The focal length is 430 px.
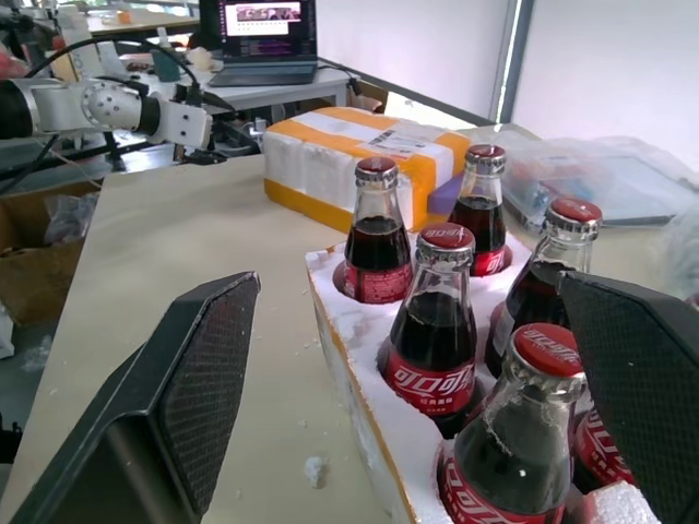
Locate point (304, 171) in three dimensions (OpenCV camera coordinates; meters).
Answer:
(-0.054, -0.114, 0.547)

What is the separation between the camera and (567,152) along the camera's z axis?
650 millimetres

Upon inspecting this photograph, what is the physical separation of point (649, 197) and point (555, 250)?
0.42m

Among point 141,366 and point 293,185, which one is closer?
point 141,366

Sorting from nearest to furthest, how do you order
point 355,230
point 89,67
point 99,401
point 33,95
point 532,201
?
1. point 99,401
2. point 355,230
3. point 33,95
4. point 532,201
5. point 89,67

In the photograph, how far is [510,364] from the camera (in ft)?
0.50

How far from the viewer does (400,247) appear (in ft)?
0.98

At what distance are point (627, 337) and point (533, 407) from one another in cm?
8.7

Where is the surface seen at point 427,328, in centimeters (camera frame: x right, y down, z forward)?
(4.1, 3.4, 22.2)

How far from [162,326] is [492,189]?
0.900ft

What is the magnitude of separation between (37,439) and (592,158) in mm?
727

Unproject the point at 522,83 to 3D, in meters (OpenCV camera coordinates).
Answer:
(0.405, -0.413, 0.996)

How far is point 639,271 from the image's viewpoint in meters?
0.46

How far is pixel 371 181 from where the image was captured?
0.906ft

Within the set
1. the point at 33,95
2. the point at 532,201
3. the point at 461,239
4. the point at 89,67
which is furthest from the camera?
the point at 89,67

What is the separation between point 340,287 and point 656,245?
0.41m

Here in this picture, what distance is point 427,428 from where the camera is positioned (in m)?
0.22

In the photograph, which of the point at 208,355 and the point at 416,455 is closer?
the point at 208,355

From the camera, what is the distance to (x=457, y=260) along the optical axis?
0.20 meters

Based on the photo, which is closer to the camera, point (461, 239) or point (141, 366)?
point (141, 366)

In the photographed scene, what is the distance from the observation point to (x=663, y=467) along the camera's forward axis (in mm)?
67

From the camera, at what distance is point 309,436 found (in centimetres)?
31.7

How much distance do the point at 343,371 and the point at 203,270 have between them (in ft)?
0.88
